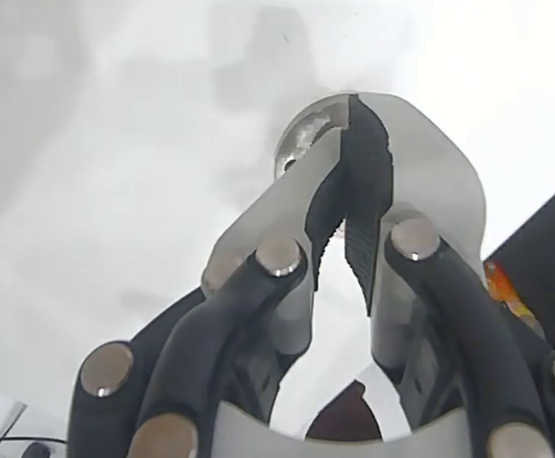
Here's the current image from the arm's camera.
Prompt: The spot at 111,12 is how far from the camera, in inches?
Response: 6.1 inches

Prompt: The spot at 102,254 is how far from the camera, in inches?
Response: 8.1 inches

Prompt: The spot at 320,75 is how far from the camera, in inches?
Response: 6.4 inches

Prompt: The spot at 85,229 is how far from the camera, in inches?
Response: 7.9 inches

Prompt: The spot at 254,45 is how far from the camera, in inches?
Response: 6.2 inches

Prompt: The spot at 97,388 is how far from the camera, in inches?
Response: 3.0 inches

